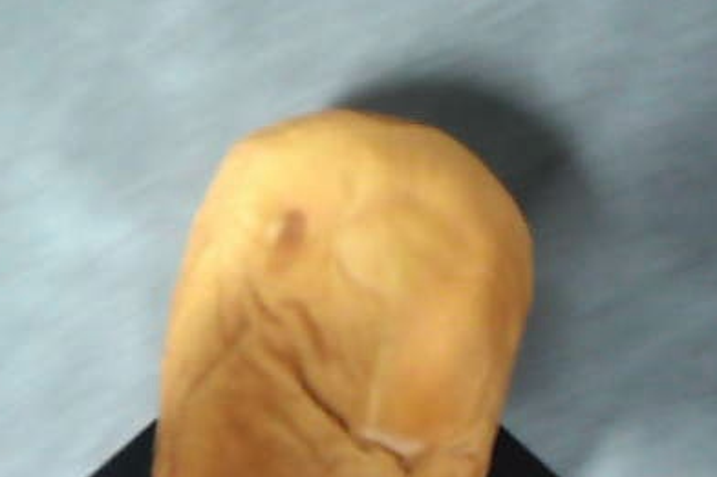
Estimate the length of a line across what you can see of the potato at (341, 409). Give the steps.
Physical span ~ 3.9 cm
Edge pixels: (161, 381), (495, 433)
Apparent span = sqrt((495 - 161)**2 + (433 - 381)**2) = 338 px
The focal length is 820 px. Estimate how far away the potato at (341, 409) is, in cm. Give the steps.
Depth = focal length * physical span / apparent span = 820 * 3.9 / 338 = 9.5 cm
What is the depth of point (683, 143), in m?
0.123
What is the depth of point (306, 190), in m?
0.095
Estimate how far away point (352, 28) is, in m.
0.134
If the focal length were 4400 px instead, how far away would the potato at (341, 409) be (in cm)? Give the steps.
Depth = focal length * physical span / apparent span = 4400 * 3.9 / 338 = 50.8 cm
